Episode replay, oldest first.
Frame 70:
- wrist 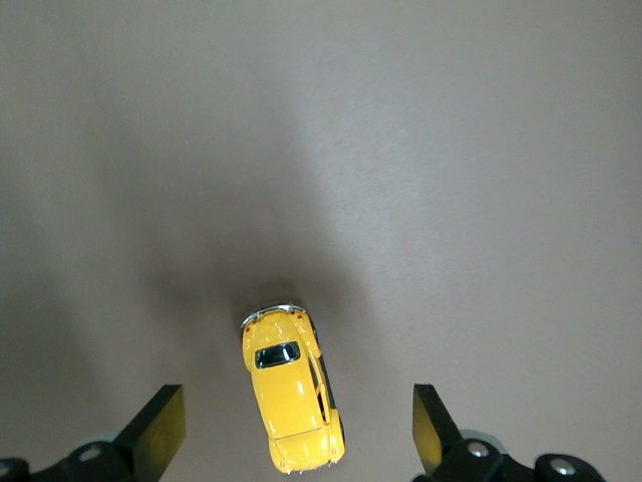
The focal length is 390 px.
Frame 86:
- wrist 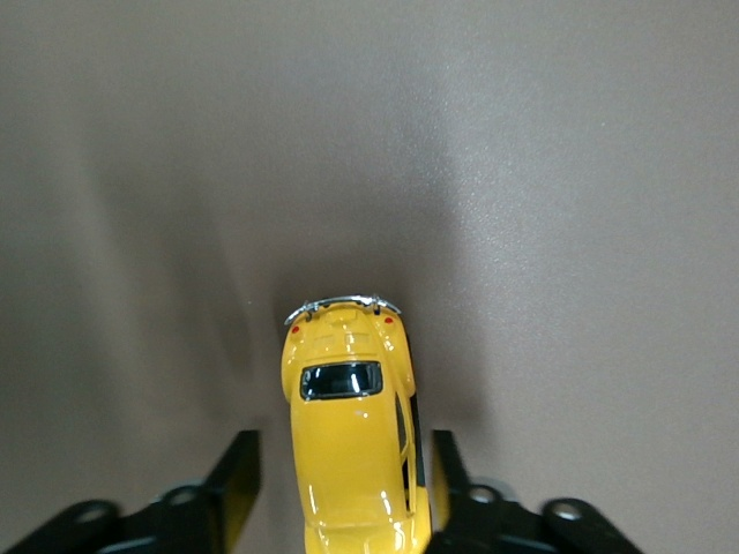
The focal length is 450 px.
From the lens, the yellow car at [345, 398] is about 5.6in away.
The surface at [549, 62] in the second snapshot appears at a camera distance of 5.9in.
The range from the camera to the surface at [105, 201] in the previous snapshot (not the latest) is 9.4in.
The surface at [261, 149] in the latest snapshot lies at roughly 6.3in from the camera.
